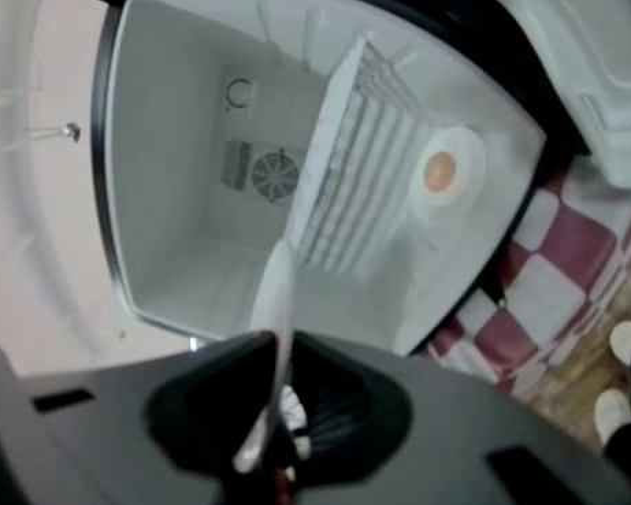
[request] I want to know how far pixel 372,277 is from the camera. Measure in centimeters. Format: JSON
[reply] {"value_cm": 45.1}
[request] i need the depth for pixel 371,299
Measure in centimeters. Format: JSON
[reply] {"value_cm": 43.0}
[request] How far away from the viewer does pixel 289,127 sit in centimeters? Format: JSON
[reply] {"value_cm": 29.5}
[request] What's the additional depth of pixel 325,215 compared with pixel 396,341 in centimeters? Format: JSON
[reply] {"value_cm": 6.4}
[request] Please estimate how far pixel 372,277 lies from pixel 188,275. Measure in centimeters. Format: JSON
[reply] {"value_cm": 36.7}
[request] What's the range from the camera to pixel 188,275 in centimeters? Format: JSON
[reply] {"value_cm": 30.4}
